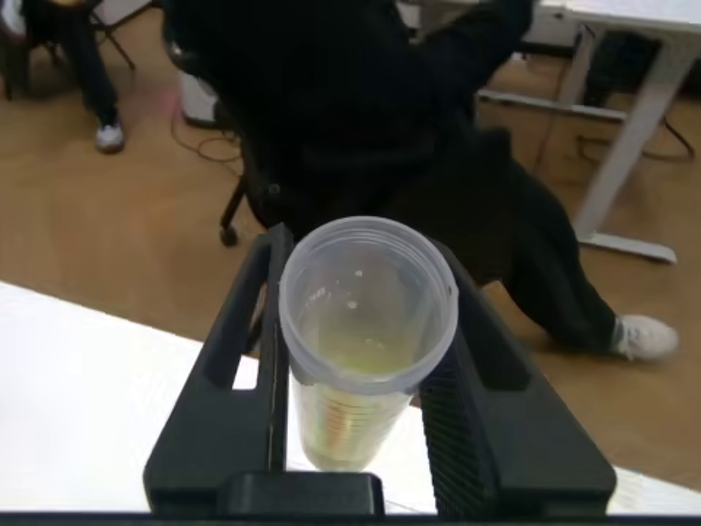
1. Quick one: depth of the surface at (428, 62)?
roughly 72 centimetres
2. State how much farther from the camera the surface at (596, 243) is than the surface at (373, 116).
roughly 89 centimetres
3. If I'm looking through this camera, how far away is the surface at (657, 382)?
roughly 127 centimetres
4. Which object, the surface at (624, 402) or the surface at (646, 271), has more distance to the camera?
the surface at (646, 271)
